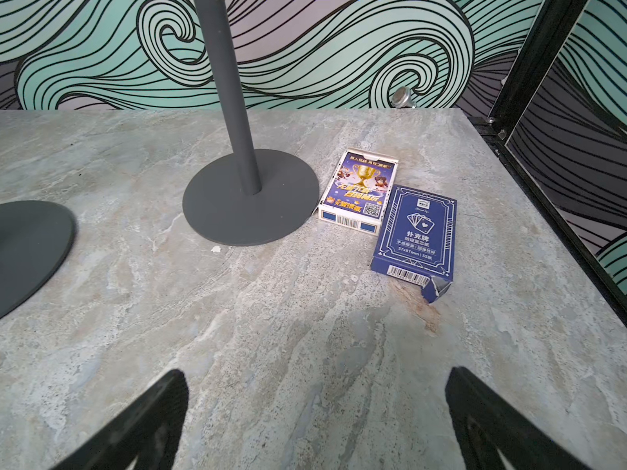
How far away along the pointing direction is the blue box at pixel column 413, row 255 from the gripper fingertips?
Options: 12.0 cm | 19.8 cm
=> 12.0 cm
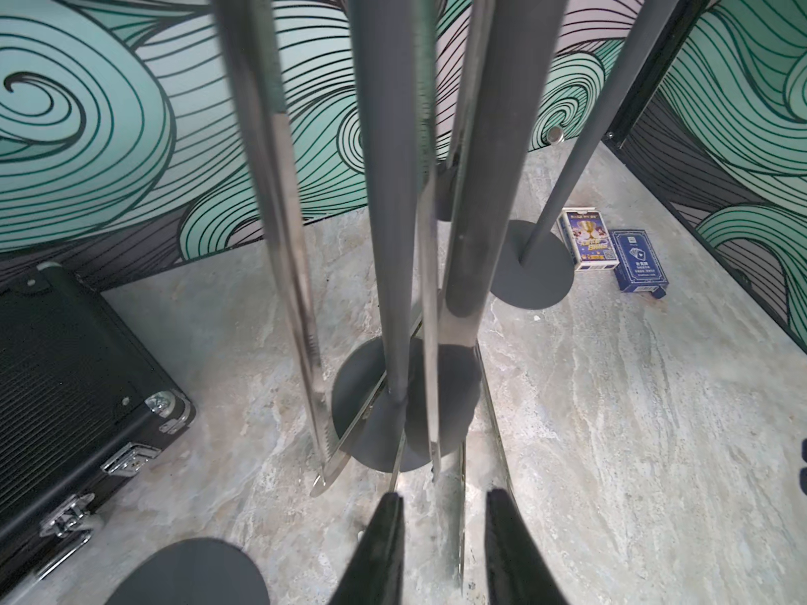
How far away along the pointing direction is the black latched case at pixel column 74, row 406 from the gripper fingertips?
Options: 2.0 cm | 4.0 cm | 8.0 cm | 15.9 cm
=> 15.9 cm
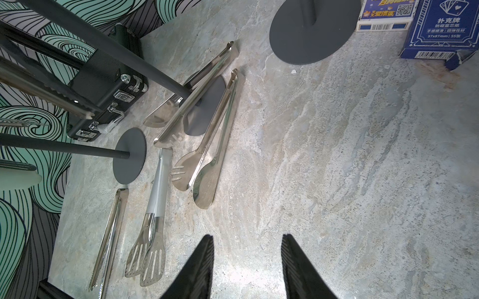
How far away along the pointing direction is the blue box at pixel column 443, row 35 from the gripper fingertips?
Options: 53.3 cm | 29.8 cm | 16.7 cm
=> 16.7 cm
